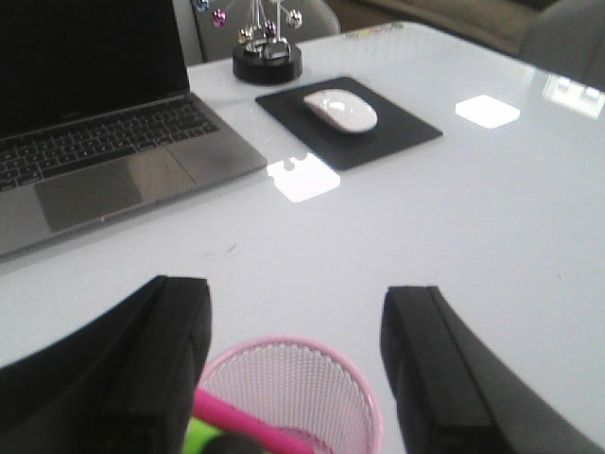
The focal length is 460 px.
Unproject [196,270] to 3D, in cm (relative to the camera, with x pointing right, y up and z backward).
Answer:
(-9.2, -5.6, -40.1)

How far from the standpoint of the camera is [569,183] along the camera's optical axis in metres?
0.508

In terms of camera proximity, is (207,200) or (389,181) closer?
(207,200)

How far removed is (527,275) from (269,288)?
8.74 inches

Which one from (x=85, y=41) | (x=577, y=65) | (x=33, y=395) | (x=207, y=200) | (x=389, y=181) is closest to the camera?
(x=33, y=395)

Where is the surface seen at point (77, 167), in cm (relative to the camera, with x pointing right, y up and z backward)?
(-24.1, 4.1, -50.0)

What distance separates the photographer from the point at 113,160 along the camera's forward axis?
1.682 ft

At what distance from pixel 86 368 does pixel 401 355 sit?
0.197 ft

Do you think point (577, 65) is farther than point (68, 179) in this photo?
Yes

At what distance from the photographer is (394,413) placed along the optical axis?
0.306m

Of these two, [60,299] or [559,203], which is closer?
[60,299]

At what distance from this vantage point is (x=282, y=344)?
0.232 m

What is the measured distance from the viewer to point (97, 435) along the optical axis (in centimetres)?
7.7

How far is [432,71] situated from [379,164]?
0.938 ft

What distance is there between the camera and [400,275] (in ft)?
1.315

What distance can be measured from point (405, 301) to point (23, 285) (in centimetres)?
38.0

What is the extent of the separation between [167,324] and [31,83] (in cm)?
54.4

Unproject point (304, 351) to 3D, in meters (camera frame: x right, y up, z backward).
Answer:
(0.001, -0.071, -0.229)

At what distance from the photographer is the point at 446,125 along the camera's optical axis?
1.975ft

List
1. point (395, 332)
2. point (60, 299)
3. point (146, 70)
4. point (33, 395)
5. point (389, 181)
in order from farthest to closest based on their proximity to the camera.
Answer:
point (146, 70) > point (389, 181) > point (60, 299) > point (395, 332) > point (33, 395)

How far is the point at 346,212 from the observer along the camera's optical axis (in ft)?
1.526

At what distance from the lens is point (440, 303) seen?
0.104m

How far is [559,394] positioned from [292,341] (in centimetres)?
21.1
